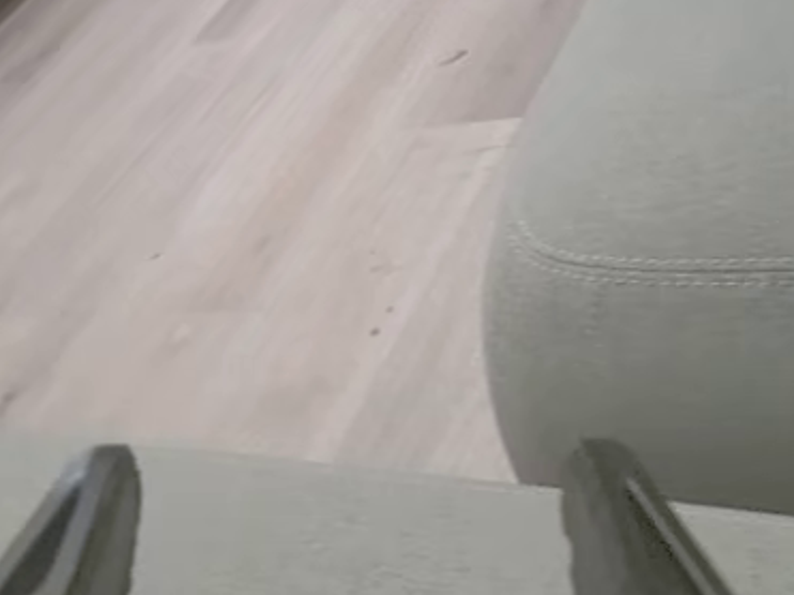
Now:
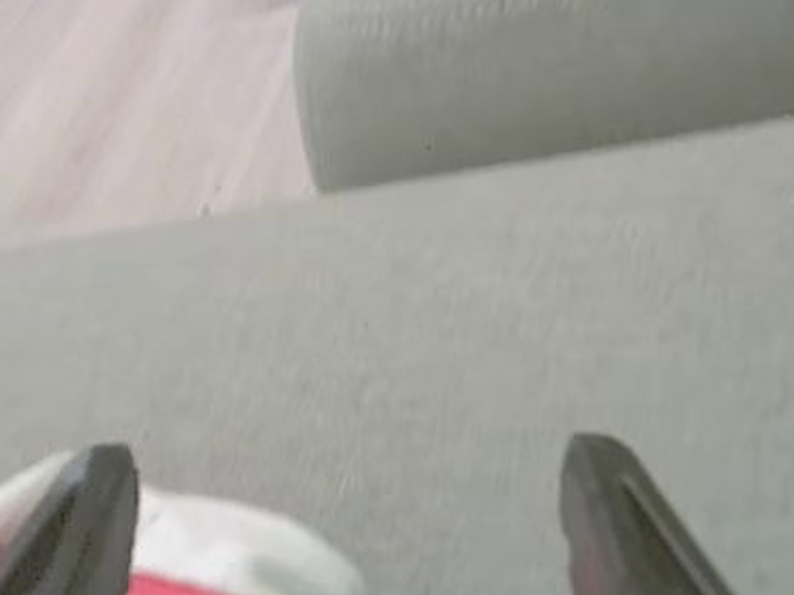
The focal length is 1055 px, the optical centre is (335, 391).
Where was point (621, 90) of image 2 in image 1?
out of view
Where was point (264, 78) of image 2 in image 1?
[452, 196]
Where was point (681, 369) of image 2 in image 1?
out of view
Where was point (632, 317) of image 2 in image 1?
out of view
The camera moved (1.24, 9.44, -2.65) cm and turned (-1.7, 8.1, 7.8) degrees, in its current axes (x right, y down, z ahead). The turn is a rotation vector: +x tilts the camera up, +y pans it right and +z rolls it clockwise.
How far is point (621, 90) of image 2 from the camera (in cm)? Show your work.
In image 1: out of view, so can't triangulate
Depth by eye: about 43.9 cm
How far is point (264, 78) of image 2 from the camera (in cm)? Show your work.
In image 1: (452, 196)
Lens distortion: small
Without the rotation = (452, 196) rotated by (1.7, -8.1, -7.8) degrees = (273, 160)
Disparity in y = 160 - 78 = 82 px
Pixels from centre = 160 - 391 = -231 px
Depth = (focal length * move down - pixels from centre * move ahead) / disparity = (1055 * 9.44 - (-231) * (-2.65)) / 82 = (9959.2 - 612.15) / 82 = 9347.05 / 82 = 114.0 cm
